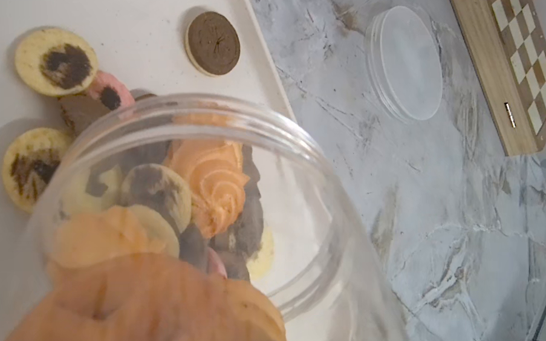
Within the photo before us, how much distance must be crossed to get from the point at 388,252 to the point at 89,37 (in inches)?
9.27

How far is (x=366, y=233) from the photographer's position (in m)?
0.282

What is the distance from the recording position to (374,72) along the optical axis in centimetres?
31.4

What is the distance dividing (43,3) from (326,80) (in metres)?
0.181

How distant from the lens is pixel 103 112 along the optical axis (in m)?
0.149

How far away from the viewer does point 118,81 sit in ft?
0.527

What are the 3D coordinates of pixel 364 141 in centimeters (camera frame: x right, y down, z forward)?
(6.0, -1.9, 30.0)

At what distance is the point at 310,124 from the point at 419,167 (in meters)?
0.127

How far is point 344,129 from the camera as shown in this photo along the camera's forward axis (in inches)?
11.28

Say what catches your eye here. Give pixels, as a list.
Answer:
- jar (305, 188)

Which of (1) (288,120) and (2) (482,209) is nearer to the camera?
(1) (288,120)

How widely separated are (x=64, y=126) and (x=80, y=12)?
4.8 centimetres

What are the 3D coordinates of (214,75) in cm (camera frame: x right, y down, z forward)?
(-3.1, -4.5, 20.5)

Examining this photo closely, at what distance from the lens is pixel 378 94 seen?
1.049 feet

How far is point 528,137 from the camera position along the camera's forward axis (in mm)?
447

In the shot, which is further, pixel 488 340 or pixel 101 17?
pixel 488 340

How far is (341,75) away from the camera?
0.957 feet

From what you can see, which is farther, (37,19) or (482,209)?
(482,209)
